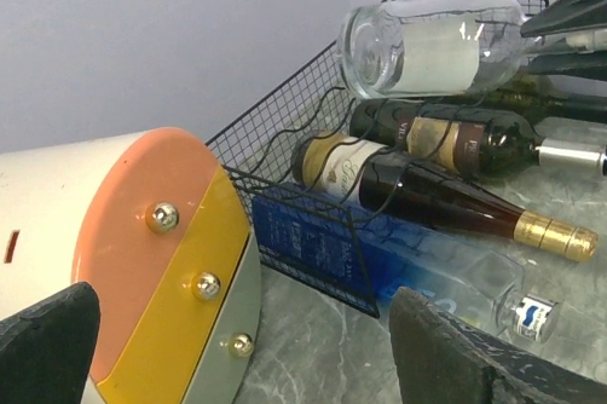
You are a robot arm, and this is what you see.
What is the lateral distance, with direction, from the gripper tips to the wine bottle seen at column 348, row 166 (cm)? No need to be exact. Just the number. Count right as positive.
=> 10
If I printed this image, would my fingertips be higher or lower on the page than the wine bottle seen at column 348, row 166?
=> Lower
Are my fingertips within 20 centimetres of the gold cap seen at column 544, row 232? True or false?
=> False
